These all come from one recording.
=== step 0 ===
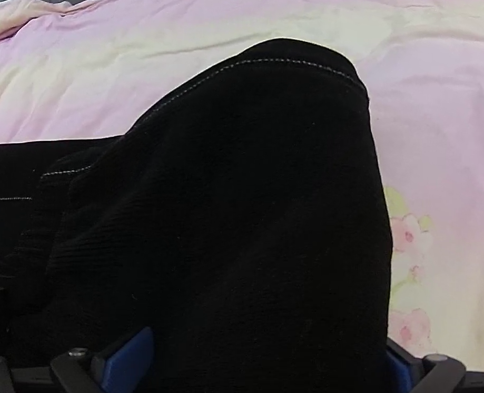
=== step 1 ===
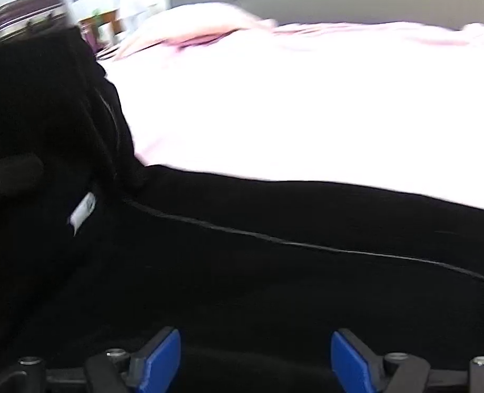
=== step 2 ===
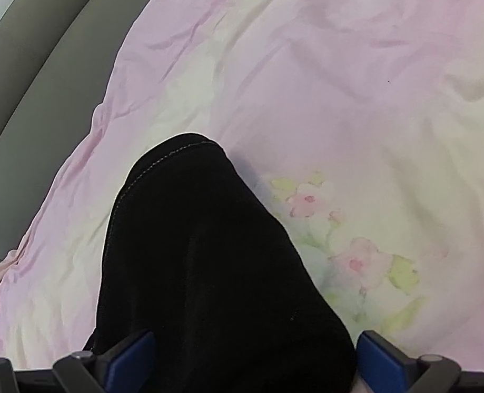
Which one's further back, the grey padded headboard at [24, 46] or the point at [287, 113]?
the grey padded headboard at [24, 46]
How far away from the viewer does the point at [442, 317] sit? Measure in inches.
5.8 inches
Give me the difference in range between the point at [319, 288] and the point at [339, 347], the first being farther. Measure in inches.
2.2 inches
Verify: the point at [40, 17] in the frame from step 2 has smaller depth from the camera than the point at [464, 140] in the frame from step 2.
no
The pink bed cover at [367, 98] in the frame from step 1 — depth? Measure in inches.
19.8 inches
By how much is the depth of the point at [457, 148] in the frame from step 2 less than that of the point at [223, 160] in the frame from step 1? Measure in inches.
8.7 inches
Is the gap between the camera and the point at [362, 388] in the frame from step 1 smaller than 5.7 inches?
yes
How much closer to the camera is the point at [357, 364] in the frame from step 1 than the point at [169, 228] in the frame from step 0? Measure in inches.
2.0 inches
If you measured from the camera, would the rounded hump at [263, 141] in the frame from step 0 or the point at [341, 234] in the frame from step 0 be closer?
the point at [341, 234] in the frame from step 0
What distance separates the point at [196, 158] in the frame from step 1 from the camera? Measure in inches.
17.1 inches
